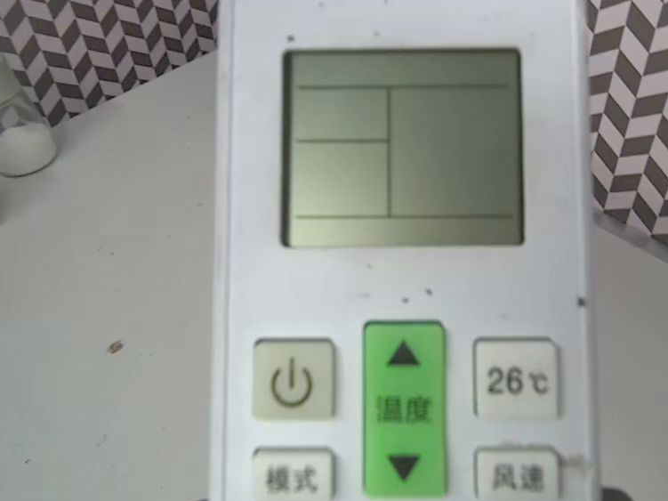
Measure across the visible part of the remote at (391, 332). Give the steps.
Physical span ≈ 5.3 cm
Edges: (214, 332), (590, 332)
Span in pixels = 590 - 214 = 376 px
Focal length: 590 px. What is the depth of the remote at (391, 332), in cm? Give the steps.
Depth = focal length × physical span / span in pixels = 590 × 5.3 / 376 = 8.3 cm
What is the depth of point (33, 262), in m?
0.544
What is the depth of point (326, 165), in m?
0.087
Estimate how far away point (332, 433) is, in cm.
8.2
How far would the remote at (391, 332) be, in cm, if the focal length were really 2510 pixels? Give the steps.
Depth = focal length × physical span / span in pixels = 2510 × 5.3 / 376 = 35.4 cm
